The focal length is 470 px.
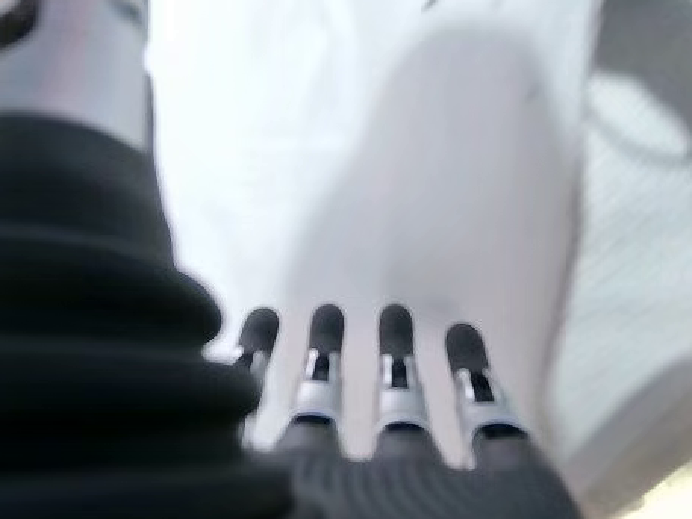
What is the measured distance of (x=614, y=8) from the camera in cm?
30.9

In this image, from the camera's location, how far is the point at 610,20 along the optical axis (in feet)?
1.02

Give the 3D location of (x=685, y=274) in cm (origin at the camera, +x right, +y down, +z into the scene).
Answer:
(23.4, 0.9, 34.0)

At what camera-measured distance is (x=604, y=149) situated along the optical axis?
321 millimetres

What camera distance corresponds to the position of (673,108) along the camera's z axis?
31.5 centimetres

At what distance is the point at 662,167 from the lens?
32.3cm

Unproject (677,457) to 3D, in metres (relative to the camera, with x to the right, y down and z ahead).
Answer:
(0.248, 0.147, 0.379)

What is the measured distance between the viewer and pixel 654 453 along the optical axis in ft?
1.23

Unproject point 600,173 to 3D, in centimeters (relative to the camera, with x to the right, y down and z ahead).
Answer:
(17.2, -5.9, 32.4)

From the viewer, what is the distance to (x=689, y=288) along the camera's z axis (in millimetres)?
341

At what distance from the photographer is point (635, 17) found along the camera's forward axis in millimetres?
307

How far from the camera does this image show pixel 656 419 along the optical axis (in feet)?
1.19
